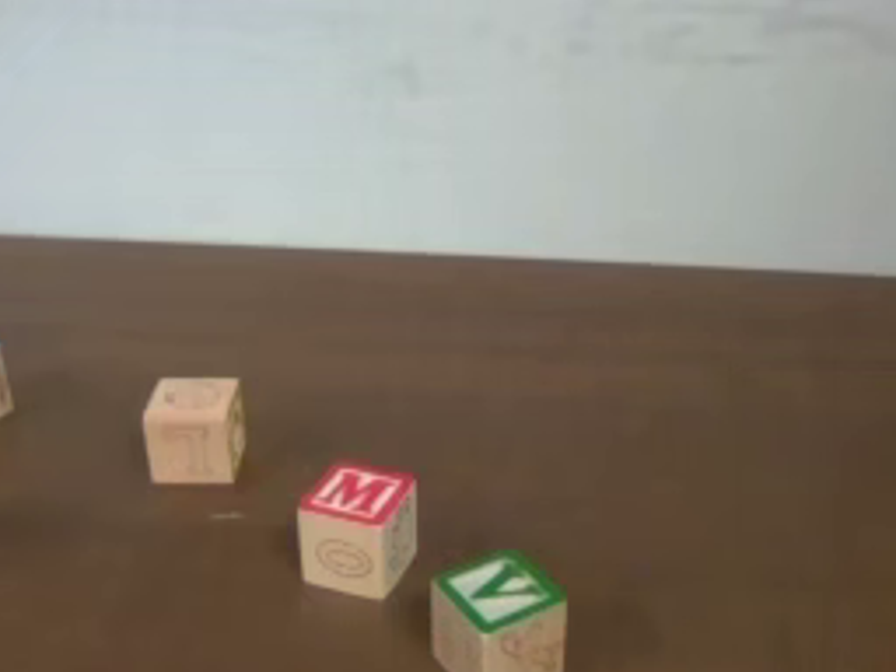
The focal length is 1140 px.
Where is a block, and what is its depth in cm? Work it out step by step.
Position in the image: (355, 512)
Edges: (357, 467), (357, 593)
Apparent size = 593 - 467 = 126 px
Actual size ~ 4.2 cm
Distance = focal length * actual size / apparent size = 1140 * 4.2 / 126 = 38.0 cm
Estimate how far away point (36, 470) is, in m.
0.438
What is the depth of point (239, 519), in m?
0.415
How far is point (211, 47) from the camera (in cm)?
58.2
